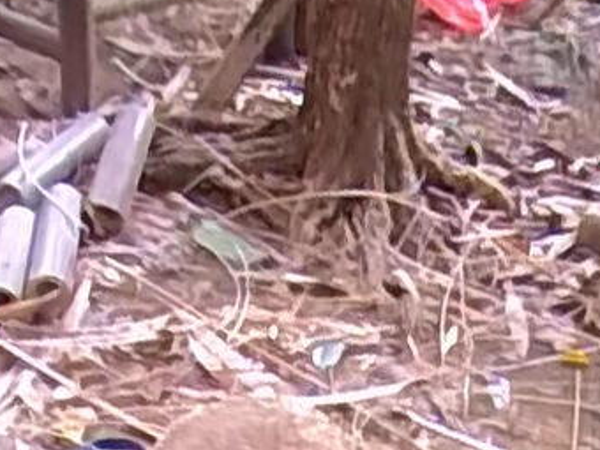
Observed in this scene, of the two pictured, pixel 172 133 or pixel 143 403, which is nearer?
pixel 143 403

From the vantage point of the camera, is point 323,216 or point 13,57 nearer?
point 323,216

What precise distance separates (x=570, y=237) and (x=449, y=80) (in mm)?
662

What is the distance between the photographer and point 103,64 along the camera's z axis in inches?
100.69

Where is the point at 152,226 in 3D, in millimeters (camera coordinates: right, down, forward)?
(-252, 3, 1994)

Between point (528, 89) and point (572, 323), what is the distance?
108.9 centimetres

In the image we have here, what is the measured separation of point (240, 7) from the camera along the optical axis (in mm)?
2844

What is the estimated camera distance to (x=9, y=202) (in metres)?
1.976

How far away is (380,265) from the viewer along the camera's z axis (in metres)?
1.935

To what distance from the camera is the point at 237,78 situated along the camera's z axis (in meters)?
2.567

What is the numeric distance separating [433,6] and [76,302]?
1.476m

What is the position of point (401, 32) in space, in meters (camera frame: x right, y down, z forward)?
(0.156, -0.299, 1.851)

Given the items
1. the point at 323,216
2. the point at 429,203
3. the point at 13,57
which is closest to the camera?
the point at 323,216

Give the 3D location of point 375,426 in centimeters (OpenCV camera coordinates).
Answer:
(10.2, 27.5, 160.5)

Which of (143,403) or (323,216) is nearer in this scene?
(143,403)

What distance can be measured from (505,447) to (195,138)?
854 millimetres

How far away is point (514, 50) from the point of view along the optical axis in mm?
2913

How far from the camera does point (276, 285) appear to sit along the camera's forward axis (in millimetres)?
1872

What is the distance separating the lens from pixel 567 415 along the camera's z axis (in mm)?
1700

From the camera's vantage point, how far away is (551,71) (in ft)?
9.294

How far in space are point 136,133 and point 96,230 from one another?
285 mm

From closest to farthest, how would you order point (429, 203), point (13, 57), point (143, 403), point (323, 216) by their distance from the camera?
1. point (143, 403)
2. point (323, 216)
3. point (429, 203)
4. point (13, 57)

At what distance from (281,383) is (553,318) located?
493 mm
